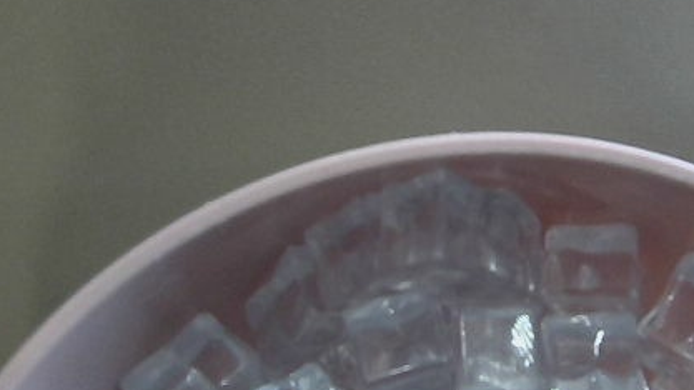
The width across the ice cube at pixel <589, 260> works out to 2.3 centimetres.
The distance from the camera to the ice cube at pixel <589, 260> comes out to 17.7 centimetres.
